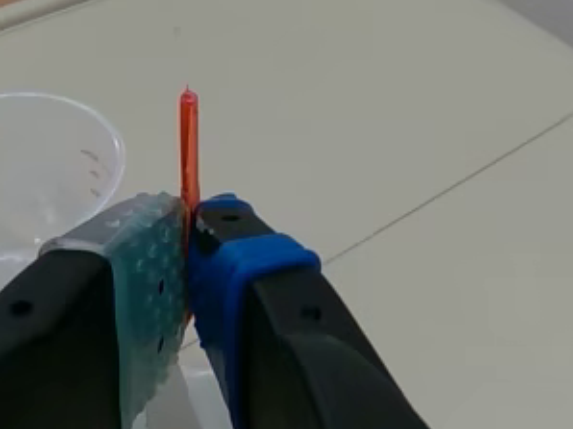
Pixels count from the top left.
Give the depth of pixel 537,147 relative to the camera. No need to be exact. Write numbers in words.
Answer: forty-five centimetres
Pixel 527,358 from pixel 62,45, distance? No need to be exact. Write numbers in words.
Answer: thirty-three centimetres
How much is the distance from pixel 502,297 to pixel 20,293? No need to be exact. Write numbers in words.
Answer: thirty-two centimetres
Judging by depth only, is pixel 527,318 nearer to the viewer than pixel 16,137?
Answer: no
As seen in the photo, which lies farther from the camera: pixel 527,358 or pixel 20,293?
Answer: pixel 527,358
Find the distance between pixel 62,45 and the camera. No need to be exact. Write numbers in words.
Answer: forty-seven centimetres
